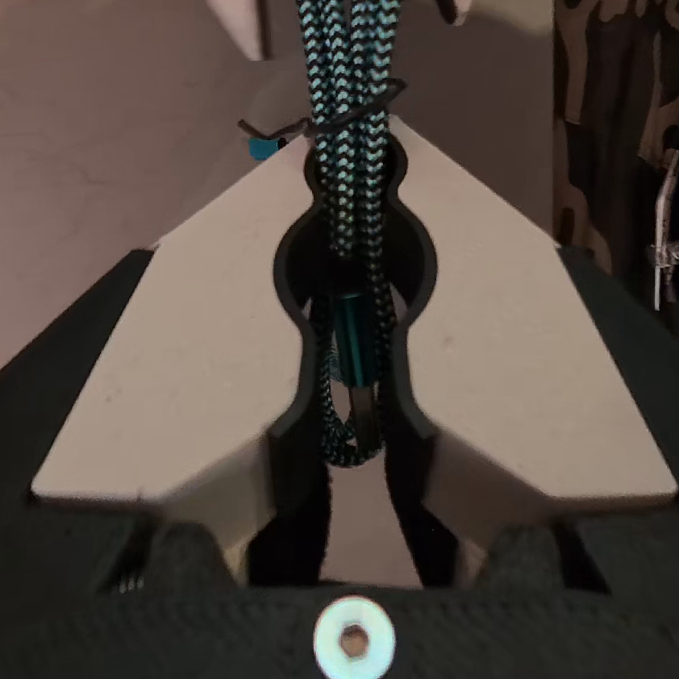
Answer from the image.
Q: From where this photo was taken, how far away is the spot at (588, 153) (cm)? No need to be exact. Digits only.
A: 40
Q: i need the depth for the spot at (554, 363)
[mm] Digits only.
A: 79
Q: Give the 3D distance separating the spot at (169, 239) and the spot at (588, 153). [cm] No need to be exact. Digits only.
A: 38
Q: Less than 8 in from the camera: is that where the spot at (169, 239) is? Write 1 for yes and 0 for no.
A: 1
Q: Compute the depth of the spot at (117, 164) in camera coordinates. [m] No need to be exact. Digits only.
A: 0.30
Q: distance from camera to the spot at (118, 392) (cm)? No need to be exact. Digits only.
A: 8
